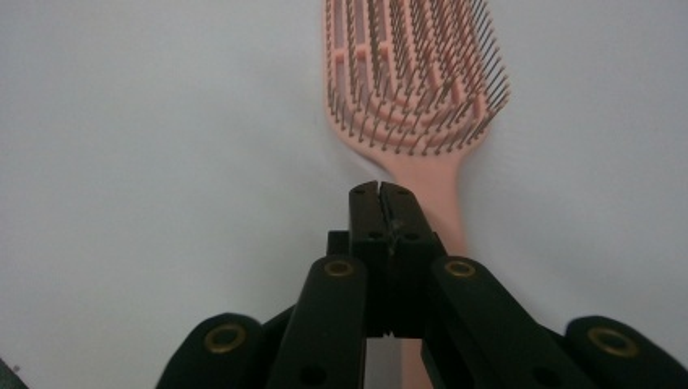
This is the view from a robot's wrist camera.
Of the spot at pixel <236, 307> and the spot at pixel <85, 46>, the more remote from the camera is the spot at pixel <85, 46>.
Of the two, the handle near <434, 201> and the spot at pixel <265, 130>, the farther is the spot at pixel <265, 130>.
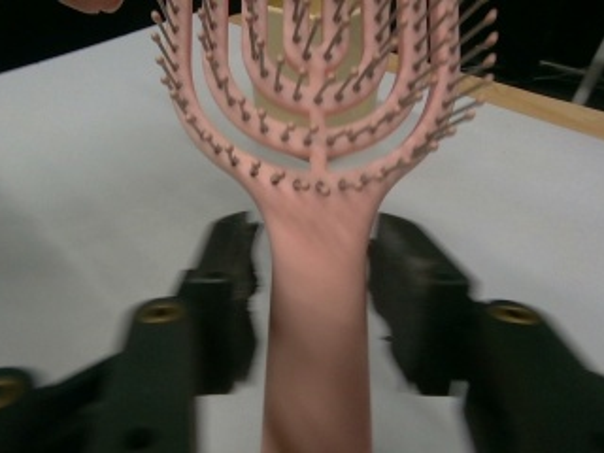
Of the spot at pixel <570, 412> and the handle near <316, 312>, the more remote from the camera is the handle near <316, 312>.
Of the two, the spot at pixel <36, 297> and the spot at pixel <529, 346>, the farther is the spot at pixel <36, 297>.
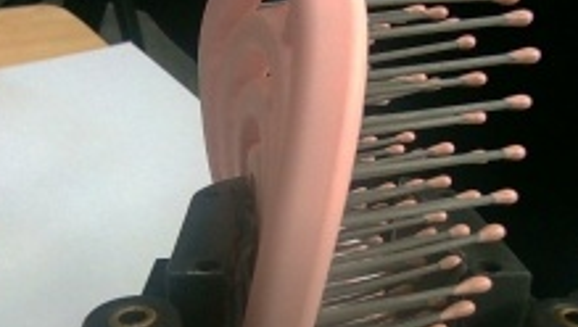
Of the spot at pixel <88, 251> and the pink hairbrush near <291, 220>, the more remote from the camera is the spot at pixel <88, 251>.
Of the two, the spot at pixel <196, 114> and the spot at pixel <170, 14>, the farther is the spot at pixel <170, 14>.
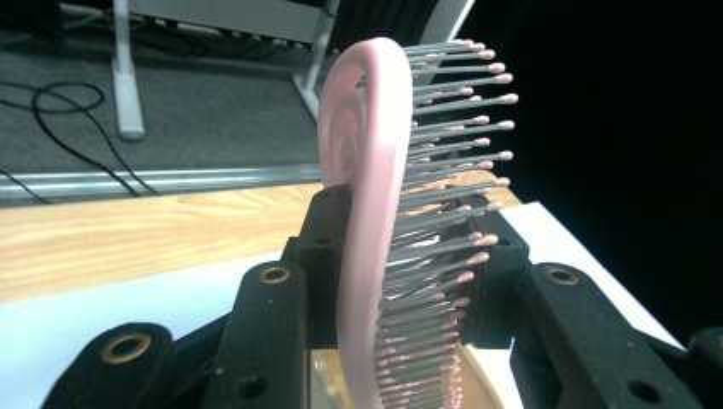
Of the spot at pixel <505, 19> and the hairbrush near <369, 171>, the more remote from the camera is the spot at pixel <505, 19>.
Of the two, the spot at pixel <118, 99> and the spot at pixel <300, 41>, the farther is the spot at pixel <300, 41>.
